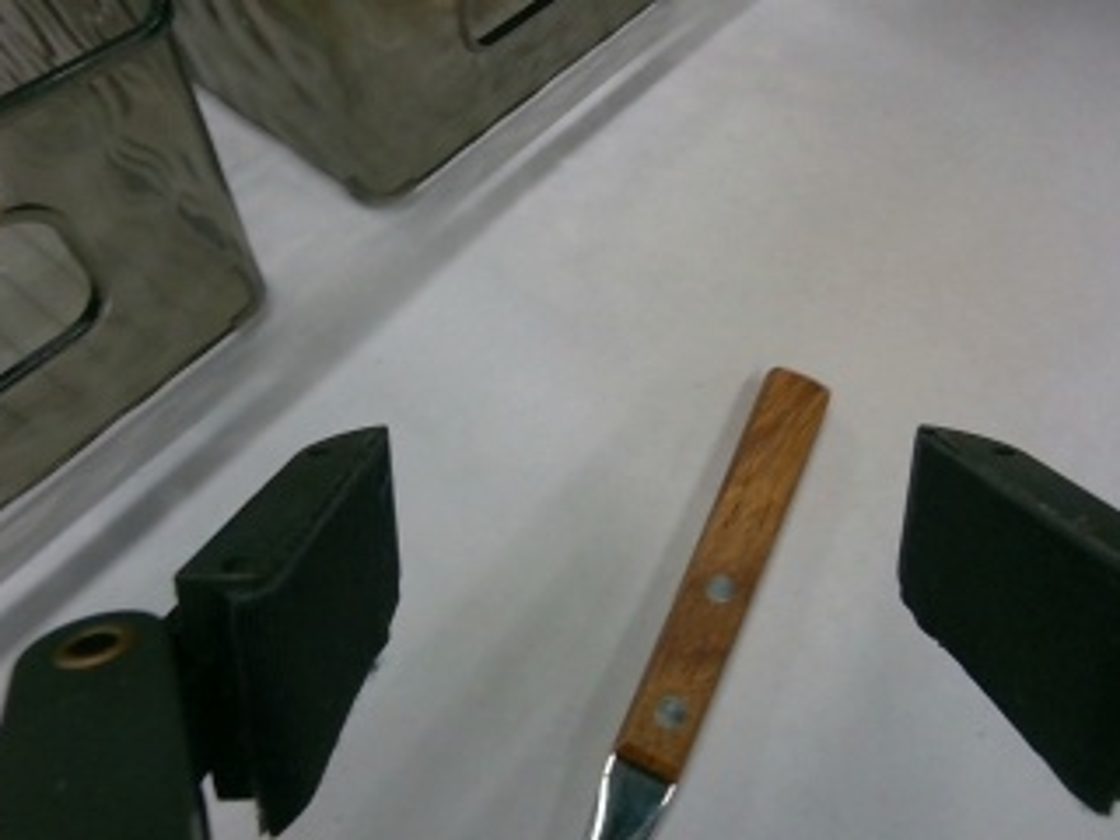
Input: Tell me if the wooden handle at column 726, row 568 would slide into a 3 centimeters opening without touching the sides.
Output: yes
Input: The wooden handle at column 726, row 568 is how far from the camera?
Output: 0.157 meters
